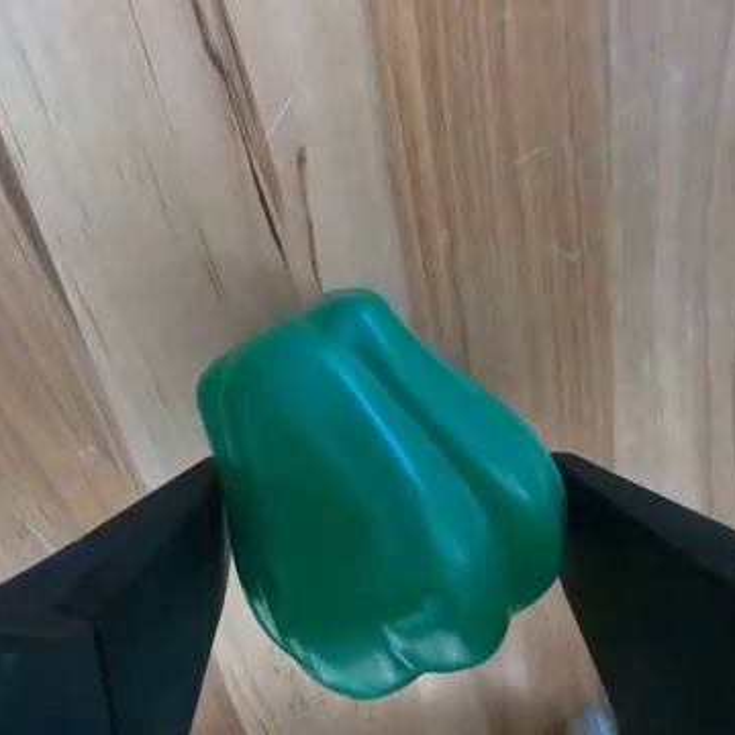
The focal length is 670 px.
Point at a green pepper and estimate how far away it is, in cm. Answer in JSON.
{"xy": [393, 486], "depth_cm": 8.3}
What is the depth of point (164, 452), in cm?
12.5
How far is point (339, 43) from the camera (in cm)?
9.2
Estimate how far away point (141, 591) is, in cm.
6.7
